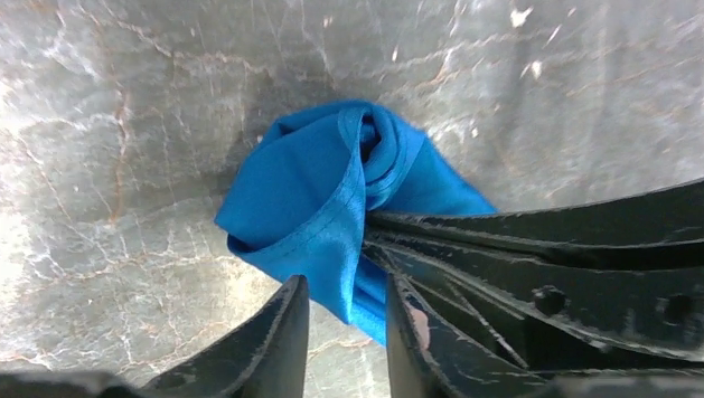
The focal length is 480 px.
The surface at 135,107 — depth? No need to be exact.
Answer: approximately 15 cm
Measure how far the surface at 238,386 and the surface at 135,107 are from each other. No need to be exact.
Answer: approximately 11 cm
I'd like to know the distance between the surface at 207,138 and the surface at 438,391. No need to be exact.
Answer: approximately 13 cm
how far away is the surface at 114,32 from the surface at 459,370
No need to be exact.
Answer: approximately 14 cm
